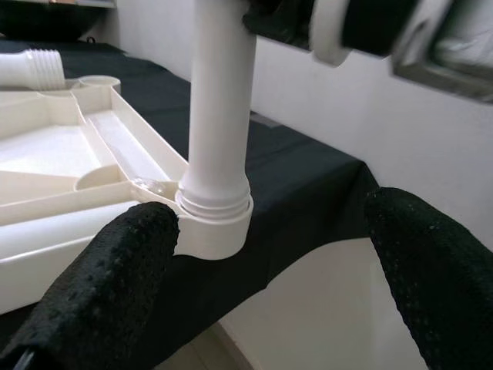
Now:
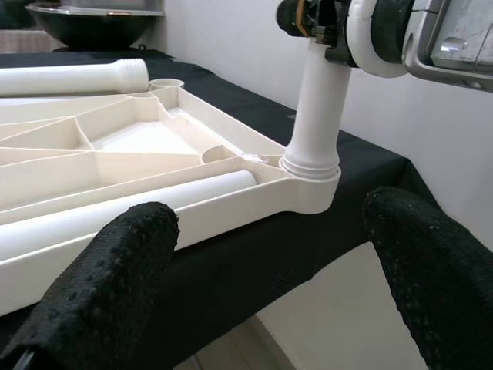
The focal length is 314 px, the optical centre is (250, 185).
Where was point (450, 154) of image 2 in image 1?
[407, 159]
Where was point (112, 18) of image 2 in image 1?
[56, 6]
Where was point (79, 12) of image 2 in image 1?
out of view
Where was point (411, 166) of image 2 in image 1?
[367, 170]
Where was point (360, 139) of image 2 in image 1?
[315, 142]
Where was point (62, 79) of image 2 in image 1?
out of view
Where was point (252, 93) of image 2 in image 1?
hidden
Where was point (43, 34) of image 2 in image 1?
out of view
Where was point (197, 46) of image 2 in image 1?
[151, 41]
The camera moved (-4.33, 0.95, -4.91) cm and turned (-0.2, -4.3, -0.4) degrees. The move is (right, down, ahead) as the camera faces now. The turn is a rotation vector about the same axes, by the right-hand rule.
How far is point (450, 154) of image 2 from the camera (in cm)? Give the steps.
In image 1: (407, 159)
Lens distortion: small
Corrected for the turn = (407, 159) rotated by (0.2, 4.3, 0.4) degrees = (438, 158)
Parallax in x = 438 - 450 = -12 px
Pixels from centre = 438 - 250 = 188 px
Depth = (focal length * move right - pixels from centre * move ahead) / parallax = (314 * (-4.33) - 188 * (-4.91)) / (-12) = (-1359.62 - (-923.08)) / (-12) = -436.54 / (-12) = 36.4 cm
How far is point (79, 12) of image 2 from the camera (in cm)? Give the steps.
In image 1: out of view, so can't triangulate
Depth ≈ 84.1 cm
